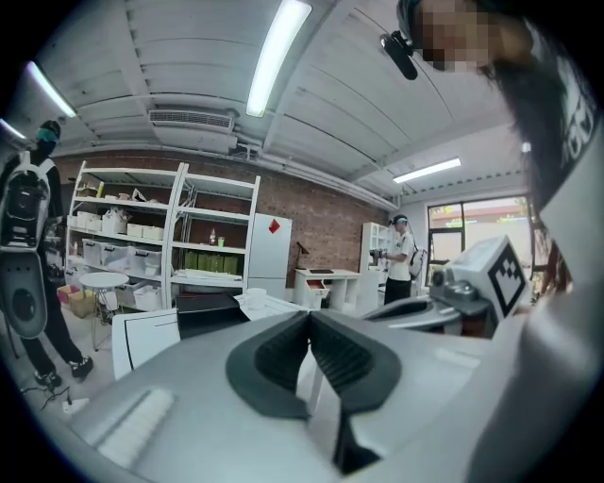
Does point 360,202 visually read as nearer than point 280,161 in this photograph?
No

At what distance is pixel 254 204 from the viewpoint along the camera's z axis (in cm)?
179.5

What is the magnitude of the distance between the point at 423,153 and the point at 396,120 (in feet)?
2.308

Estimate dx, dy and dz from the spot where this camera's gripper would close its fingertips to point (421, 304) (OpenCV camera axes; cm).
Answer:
(13.6, 2.6, 3.0)

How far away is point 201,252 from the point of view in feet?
5.847

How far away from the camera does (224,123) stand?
4.849 ft

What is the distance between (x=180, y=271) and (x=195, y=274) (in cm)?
24.2

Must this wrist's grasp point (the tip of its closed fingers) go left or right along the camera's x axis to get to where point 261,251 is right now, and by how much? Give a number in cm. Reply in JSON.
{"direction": "left", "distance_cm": 60.7}

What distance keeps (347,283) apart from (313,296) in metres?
1.038

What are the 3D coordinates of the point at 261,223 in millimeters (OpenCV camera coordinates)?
(-600, -241, 1870)

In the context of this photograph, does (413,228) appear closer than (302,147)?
No

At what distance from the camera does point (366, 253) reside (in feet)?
11.084

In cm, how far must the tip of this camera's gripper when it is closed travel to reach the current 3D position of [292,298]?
277.4

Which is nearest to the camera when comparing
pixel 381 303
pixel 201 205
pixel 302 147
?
pixel 201 205

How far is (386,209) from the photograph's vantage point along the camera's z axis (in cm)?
398.4

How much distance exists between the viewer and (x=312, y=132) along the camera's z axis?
194.9cm

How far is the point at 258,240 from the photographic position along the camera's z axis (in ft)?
6.069

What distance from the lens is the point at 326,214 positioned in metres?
3.090

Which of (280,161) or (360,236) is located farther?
(360,236)

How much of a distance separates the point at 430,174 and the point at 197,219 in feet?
15.332

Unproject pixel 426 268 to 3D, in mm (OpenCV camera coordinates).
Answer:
(3251, 751, 3153)

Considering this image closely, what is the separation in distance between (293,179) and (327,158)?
804 mm

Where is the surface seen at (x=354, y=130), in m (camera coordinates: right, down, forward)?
(0.734, -1.685, 1.789)

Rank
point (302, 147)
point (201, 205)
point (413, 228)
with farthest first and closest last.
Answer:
point (413, 228) > point (302, 147) > point (201, 205)

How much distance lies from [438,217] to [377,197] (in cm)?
187.5

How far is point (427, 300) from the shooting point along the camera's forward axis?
13.6 centimetres

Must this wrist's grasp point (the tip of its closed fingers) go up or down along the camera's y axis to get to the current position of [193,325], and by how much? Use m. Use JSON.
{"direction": "down", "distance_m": 0.264}
